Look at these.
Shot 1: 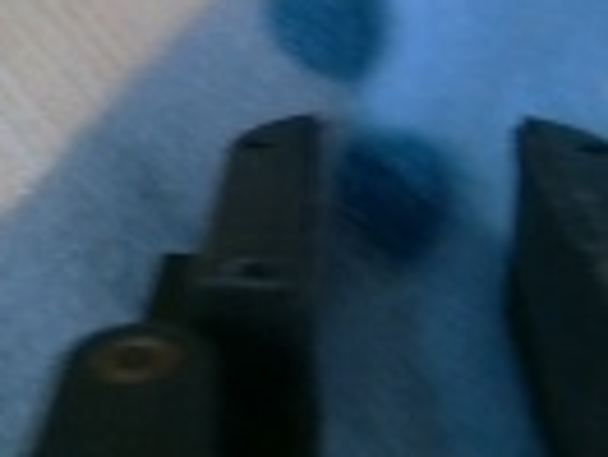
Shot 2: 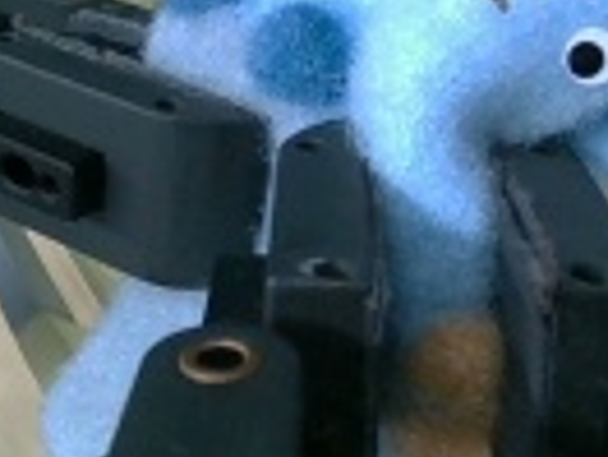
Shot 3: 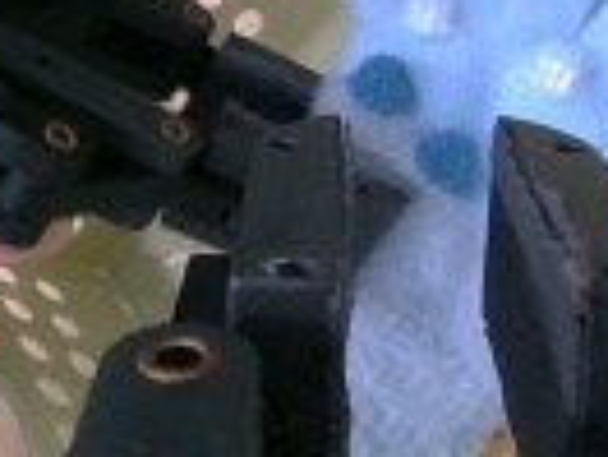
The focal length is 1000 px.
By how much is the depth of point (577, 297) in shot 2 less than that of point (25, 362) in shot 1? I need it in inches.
0.9 in.

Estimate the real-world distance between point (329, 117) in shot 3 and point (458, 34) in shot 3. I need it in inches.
About 5.1 in.

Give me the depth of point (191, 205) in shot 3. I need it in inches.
About 6.9 in.

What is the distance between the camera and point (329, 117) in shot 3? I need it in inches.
About 4.2 in.

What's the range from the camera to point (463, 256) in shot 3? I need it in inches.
About 7.8 in.

